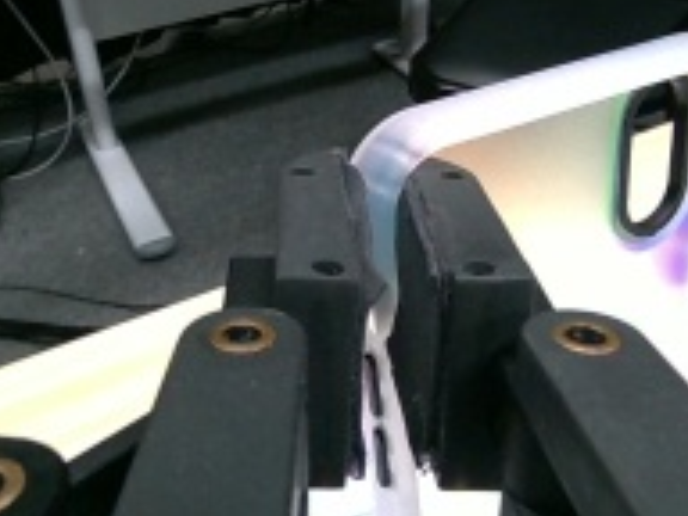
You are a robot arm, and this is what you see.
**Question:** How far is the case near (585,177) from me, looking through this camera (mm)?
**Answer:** The distance between the lens and the case near (585,177) is 164 millimeters.

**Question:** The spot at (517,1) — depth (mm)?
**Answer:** The camera is separated from the spot at (517,1) by 1063 millimeters.

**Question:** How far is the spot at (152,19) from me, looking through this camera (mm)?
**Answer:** The distance between the lens and the spot at (152,19) is 1499 millimeters.

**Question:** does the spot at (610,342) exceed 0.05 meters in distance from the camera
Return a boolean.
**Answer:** true

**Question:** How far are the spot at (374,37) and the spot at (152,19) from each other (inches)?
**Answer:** Straight-line distance, the spot at (374,37) to the spot at (152,19): 27.4 inches.

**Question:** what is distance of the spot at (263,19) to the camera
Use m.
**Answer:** The z-distance from the camera to the spot at (263,19) is 2.115 meters.

